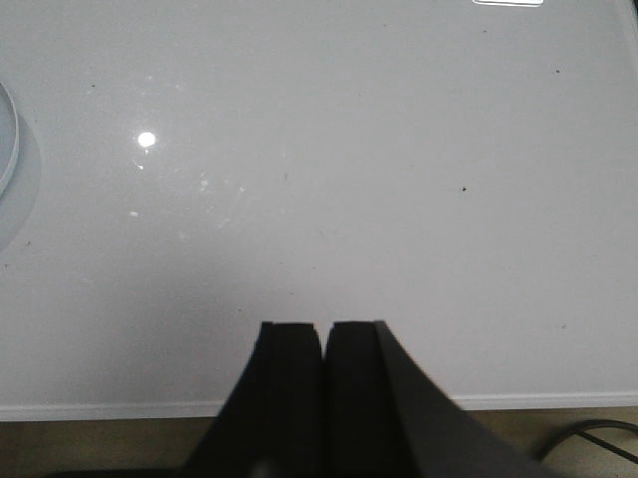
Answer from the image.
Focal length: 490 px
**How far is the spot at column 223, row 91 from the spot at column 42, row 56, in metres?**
about 0.159 metres

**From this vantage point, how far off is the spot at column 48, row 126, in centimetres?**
about 40.4 centimetres

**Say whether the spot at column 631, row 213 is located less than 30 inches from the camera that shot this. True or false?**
true

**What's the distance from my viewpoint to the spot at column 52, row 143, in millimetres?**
about 399 millimetres

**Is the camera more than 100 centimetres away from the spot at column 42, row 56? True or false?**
false

